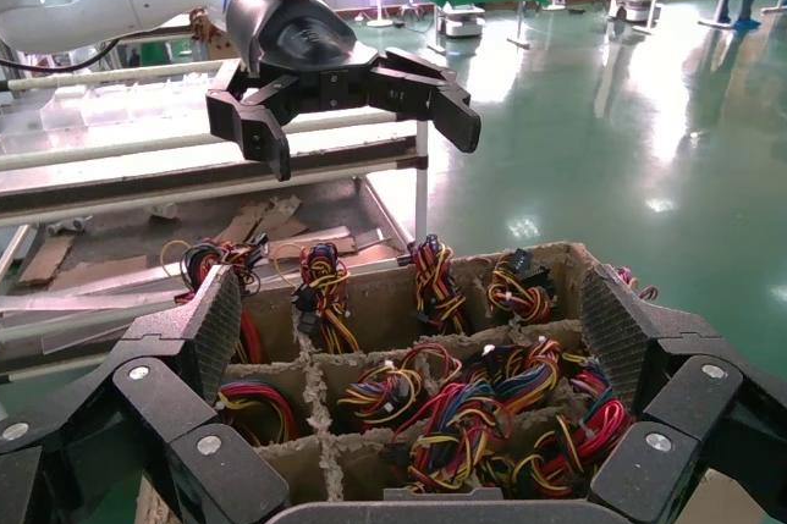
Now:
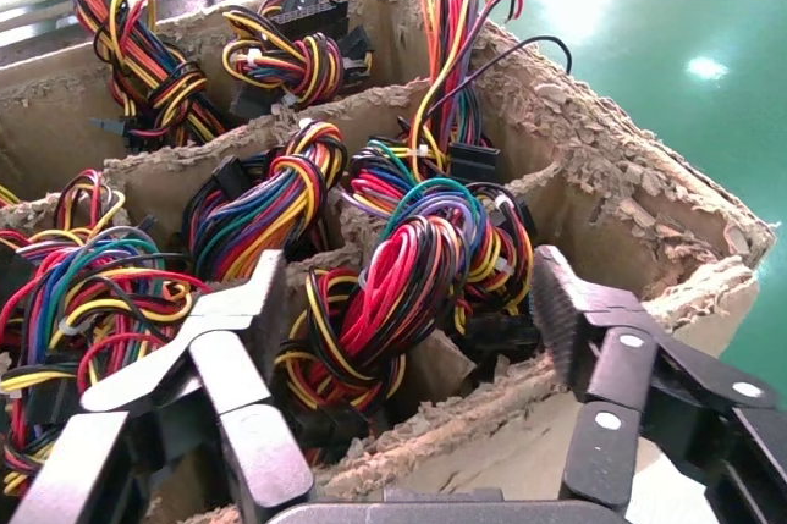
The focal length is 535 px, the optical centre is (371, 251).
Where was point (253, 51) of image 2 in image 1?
[508, 293]
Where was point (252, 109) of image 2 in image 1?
[499, 321]
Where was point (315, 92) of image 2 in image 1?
[534, 317]
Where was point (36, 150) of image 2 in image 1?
[360, 318]
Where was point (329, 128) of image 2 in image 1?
[556, 344]
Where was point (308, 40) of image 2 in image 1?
[534, 290]
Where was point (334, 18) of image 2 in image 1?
[542, 276]
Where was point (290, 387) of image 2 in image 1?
[530, 474]
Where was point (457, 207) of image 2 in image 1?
hidden
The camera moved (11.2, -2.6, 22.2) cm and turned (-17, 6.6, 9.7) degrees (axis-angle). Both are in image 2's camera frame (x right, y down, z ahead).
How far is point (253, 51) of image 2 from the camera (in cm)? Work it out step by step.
In image 1: (508, 293)
Lens distortion: small
With the camera's turn undone = (508, 293) rotated by (17, -6.6, -9.7) degrees = (438, 115)
Shift in x = 438 - 253 = 185 px
Pixels from centre = 438 - 371 = 67 px
Depth = (focal length · move right - pixels from centre · move ahead) / shift = (535 · 11.2 - 67 · 22.2) / 185 = (5992 - 1487.4) / 185 = 4504.6 / 185 = 24.3 cm
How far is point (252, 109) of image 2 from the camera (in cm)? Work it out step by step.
In image 1: (499, 321)
Lens distortion: small
With the camera's turn undone = (499, 321) rotated by (17, -6.6, -9.7) degrees = (433, 145)
Shift in x = 433 - 252 = 181 px
Pixels from centre = 433 - 371 = 62 px
Depth = (focal length · move right - pixels from centre · move ahead) / shift = (535 · 11.2 - 62 · 22.2) / 181 = (5992 - 1376.4) / 181 = 4615.6 / 181 = 25.5 cm
